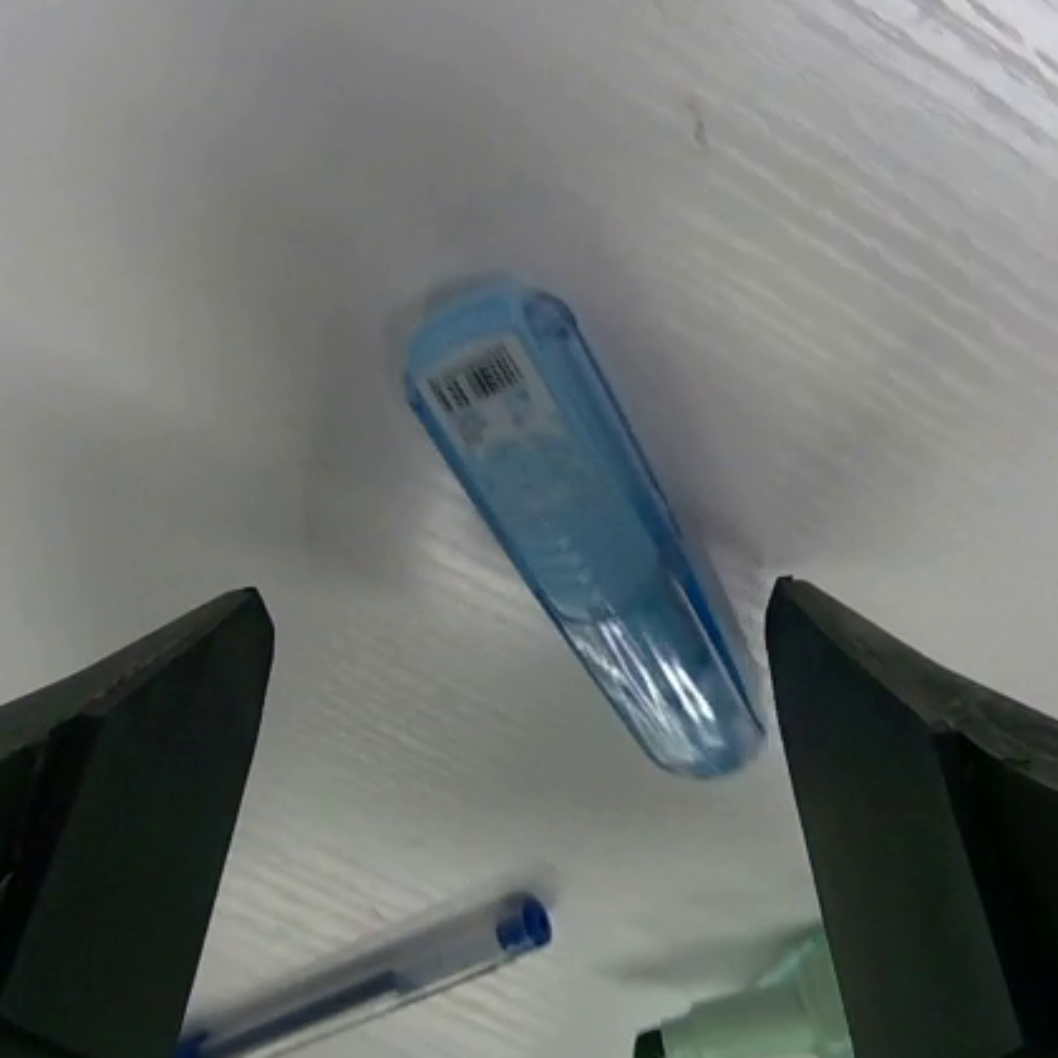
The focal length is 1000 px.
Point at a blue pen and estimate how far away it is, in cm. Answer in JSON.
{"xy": [353, 986], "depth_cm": 20.2}
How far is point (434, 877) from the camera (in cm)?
19.0
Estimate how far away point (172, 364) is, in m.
0.157
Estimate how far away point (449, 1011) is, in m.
0.204
